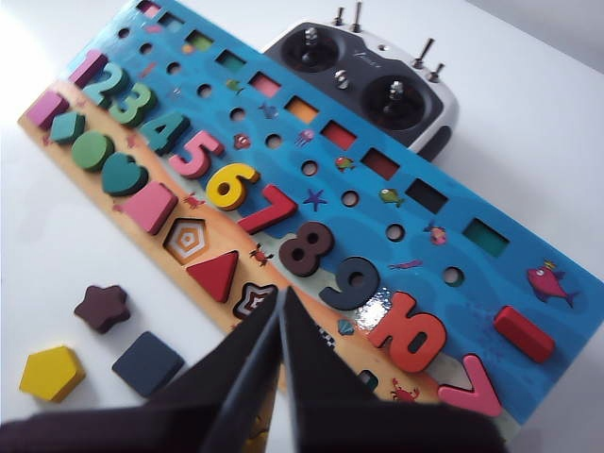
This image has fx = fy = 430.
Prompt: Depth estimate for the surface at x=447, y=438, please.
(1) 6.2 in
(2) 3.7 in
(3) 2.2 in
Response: (3) 2.2 in

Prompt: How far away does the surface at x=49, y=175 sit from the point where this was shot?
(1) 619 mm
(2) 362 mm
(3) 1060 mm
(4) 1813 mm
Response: (2) 362 mm

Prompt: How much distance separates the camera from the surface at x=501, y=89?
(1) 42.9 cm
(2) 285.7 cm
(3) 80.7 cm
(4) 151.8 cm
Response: (1) 42.9 cm

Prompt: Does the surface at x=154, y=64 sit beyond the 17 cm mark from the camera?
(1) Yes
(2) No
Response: (1) Yes

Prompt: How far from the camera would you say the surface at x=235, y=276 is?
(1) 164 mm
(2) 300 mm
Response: (2) 300 mm

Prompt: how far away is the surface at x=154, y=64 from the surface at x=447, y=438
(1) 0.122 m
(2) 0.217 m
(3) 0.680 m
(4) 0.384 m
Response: (4) 0.384 m

